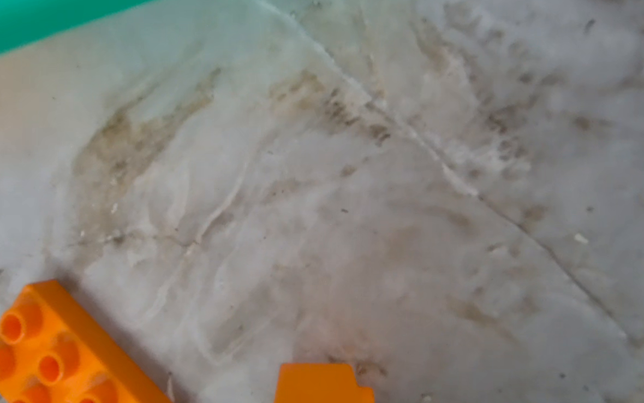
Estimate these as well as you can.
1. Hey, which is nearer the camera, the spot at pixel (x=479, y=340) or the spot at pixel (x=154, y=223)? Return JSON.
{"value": "spot at pixel (x=479, y=340)"}
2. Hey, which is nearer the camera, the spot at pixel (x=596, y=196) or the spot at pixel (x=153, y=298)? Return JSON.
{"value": "spot at pixel (x=596, y=196)"}
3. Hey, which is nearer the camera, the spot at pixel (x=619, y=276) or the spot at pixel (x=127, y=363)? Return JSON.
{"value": "spot at pixel (x=619, y=276)"}
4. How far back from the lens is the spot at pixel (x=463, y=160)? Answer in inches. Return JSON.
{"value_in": 3.7}
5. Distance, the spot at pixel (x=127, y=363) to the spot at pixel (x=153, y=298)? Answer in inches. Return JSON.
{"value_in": 0.8}
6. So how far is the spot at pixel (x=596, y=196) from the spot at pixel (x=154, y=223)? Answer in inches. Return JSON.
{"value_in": 4.7}
